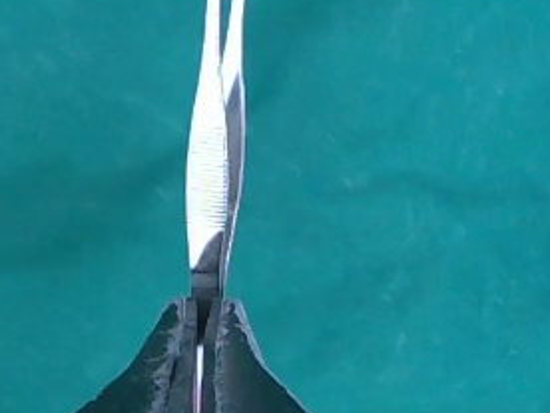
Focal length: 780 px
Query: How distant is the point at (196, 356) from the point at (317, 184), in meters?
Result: 0.113 meters
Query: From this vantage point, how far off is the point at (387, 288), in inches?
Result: 9.4 inches
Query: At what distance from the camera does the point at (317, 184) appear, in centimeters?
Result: 22.0 centimeters
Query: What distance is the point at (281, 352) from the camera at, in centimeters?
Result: 23.3 centimeters
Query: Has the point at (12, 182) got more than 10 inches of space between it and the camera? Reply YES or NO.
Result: NO
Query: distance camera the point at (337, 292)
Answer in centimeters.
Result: 23.3 centimeters
